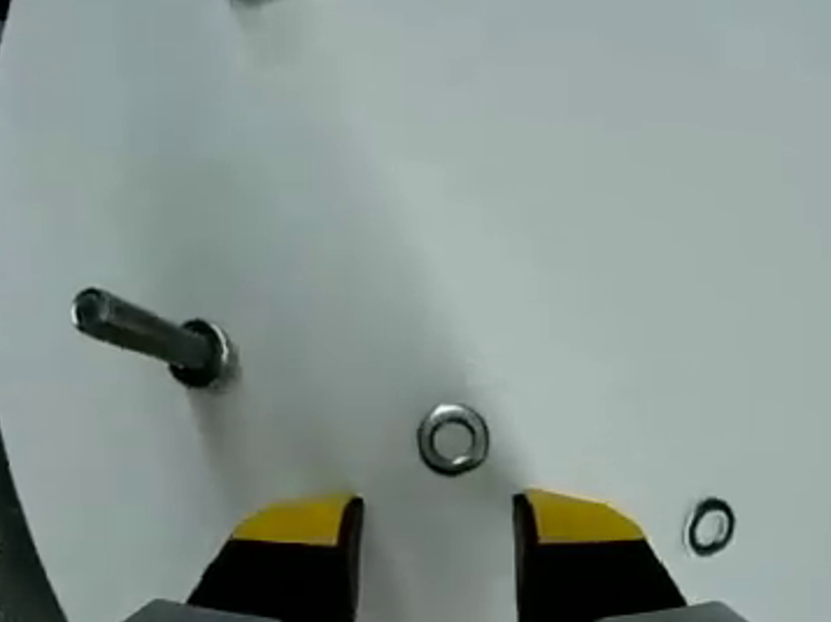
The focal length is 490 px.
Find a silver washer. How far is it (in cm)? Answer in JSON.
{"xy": [452, 413], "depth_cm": 13.4}
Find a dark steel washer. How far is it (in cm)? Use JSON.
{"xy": [711, 506], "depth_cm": 12.4}
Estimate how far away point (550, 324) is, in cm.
14.2
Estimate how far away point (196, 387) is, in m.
0.135
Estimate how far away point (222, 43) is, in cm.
17.7
